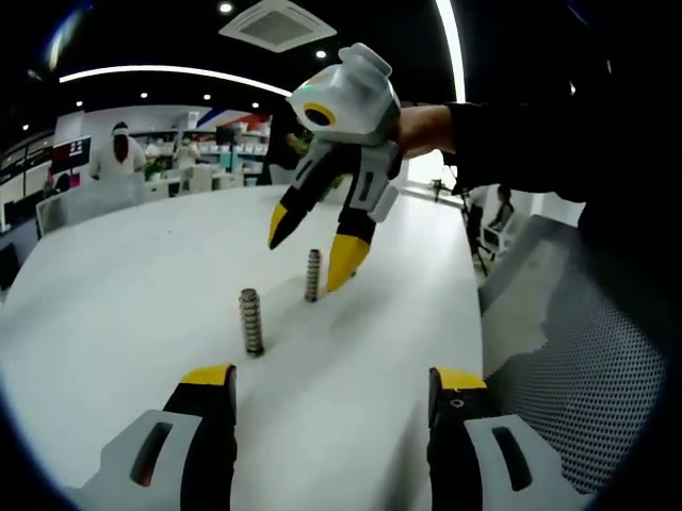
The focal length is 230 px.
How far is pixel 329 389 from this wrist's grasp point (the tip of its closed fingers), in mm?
47

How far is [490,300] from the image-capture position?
302 mm

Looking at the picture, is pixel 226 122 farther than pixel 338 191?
Yes

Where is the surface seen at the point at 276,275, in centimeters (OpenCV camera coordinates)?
(-8.5, 1.6, 29.9)

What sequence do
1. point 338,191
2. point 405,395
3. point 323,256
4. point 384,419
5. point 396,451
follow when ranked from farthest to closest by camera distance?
point 338,191 > point 323,256 > point 405,395 > point 384,419 > point 396,451

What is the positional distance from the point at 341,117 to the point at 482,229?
356.1 centimetres

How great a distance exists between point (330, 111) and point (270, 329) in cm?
19.3

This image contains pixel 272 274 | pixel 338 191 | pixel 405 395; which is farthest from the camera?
pixel 338 191

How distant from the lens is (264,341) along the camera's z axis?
7.19 inches

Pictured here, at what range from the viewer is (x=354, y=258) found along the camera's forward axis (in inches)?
6.92

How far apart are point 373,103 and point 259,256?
0.928 ft

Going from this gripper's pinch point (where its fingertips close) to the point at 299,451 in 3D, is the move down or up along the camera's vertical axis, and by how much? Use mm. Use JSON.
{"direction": "down", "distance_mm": 53}

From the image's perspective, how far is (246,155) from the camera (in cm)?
422.9

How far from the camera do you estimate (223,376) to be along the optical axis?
87 mm

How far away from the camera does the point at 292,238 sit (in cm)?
44.5

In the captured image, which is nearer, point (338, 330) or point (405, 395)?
point (405, 395)

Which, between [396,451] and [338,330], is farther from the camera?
[338,330]

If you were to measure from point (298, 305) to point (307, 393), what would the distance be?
0.372ft

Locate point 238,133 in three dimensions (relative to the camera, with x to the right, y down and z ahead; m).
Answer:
(-1.718, -2.200, 3.101)

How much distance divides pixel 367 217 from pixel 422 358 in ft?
0.443

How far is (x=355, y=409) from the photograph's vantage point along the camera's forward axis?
133 mm

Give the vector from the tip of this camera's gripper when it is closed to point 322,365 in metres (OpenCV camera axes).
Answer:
(-0.017, 0.024, 0.053)

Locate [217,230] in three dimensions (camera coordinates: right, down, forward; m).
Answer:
(-0.273, -0.073, 0.452)

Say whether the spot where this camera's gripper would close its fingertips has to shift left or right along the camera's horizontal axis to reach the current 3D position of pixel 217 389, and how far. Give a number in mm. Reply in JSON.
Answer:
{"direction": "left", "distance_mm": 54}

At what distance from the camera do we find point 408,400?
141 millimetres

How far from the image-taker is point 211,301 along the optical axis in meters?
0.220

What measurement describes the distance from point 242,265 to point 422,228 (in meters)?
0.589
